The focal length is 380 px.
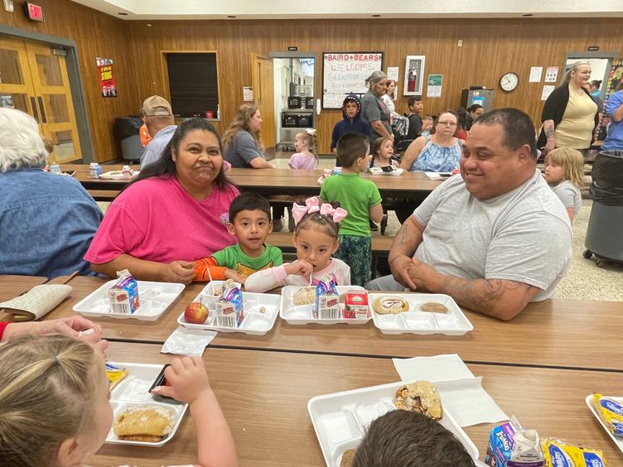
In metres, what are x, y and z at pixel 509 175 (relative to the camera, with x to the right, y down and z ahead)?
(0.79, -0.23, 1.53)

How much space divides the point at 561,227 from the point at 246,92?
8407 millimetres

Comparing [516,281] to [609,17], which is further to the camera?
[609,17]

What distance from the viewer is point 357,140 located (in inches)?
112

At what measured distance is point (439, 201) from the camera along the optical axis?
190cm

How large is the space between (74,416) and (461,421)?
2.68ft

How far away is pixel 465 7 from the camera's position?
7.40 metres

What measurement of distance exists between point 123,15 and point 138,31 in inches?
23.8

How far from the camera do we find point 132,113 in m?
9.13

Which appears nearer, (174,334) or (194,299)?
(174,334)

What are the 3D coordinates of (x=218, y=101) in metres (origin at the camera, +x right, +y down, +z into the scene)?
(-2.21, -3.13, 9.05)

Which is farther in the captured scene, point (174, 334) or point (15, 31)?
point (15, 31)

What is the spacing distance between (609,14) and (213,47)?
813 centimetres

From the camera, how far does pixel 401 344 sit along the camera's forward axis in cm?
123

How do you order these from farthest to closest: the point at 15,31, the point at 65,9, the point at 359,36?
the point at 359,36 > the point at 65,9 > the point at 15,31

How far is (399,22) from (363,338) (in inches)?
336

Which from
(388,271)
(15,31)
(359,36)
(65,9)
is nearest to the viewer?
(388,271)

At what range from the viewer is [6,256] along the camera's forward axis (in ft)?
5.52

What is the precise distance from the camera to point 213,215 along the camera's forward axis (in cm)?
194

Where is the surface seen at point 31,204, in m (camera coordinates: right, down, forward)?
(-1.21, -0.12, 1.65)

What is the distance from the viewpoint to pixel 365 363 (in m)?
1.13

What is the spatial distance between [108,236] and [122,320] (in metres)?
0.49

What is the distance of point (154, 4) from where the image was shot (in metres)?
7.82
